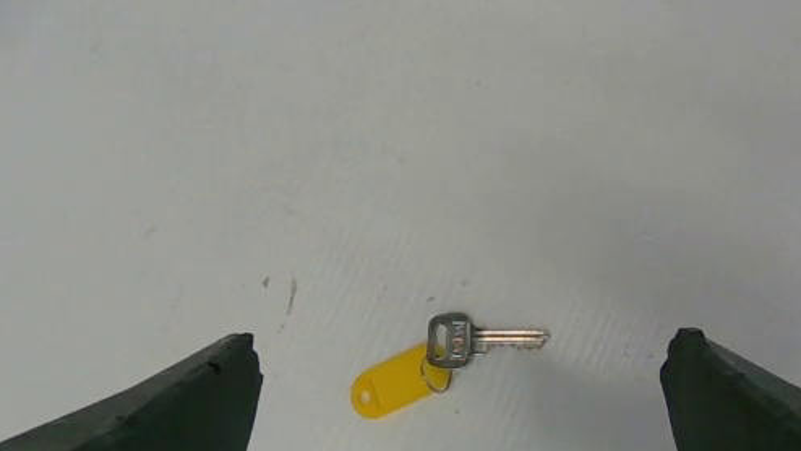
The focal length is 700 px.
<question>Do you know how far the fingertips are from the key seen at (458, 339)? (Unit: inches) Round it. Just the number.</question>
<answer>6</answer>
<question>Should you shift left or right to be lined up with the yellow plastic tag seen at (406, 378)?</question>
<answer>left</answer>
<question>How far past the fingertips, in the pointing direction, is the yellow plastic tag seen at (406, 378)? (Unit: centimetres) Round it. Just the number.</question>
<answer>8</answer>
